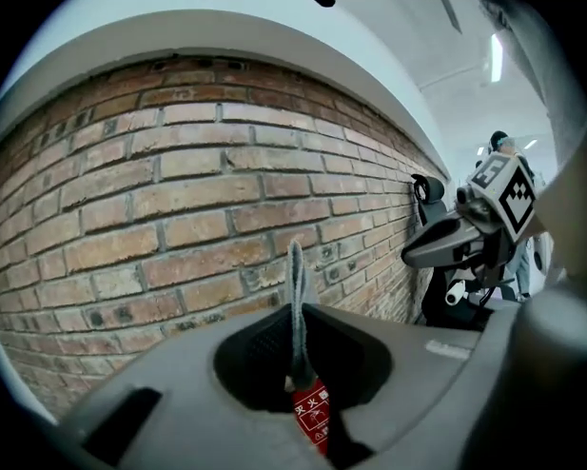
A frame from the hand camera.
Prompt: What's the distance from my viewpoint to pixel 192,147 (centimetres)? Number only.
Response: 20.7

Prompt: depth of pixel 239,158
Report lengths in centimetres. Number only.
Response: 25.1

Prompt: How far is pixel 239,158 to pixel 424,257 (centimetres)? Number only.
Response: 34.2

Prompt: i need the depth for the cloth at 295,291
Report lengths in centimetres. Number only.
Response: 10.2

